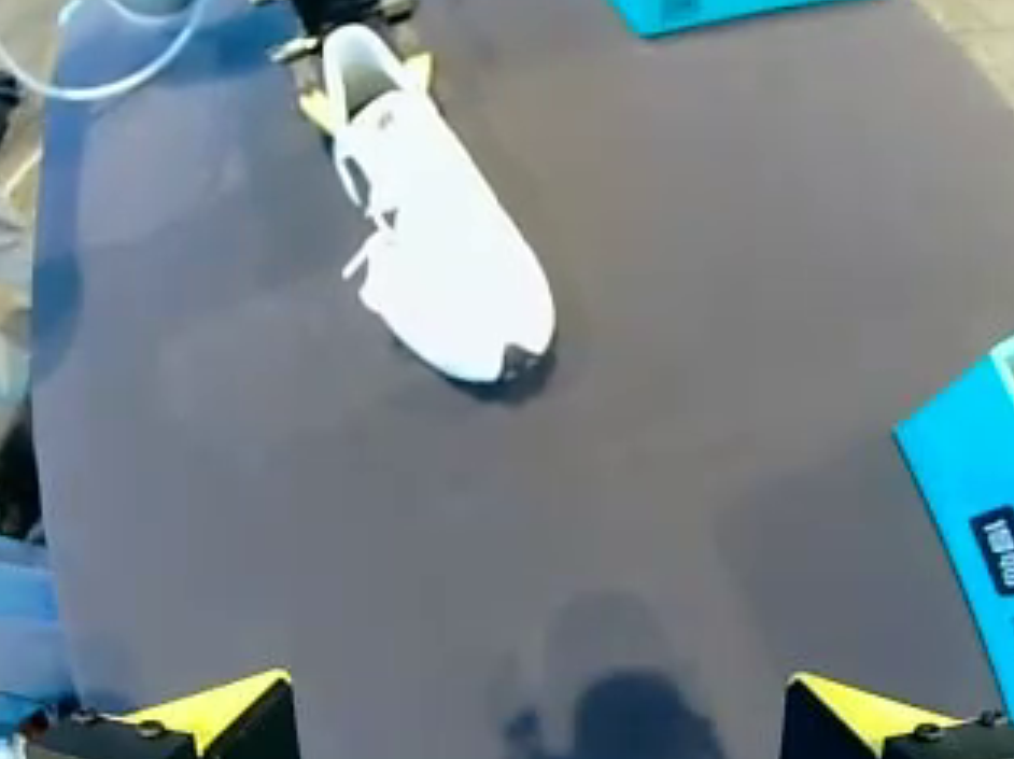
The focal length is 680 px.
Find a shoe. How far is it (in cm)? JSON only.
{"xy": [444, 266], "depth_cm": 40.8}
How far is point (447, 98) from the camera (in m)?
0.539
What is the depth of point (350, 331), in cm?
48.3
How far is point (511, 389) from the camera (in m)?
0.460
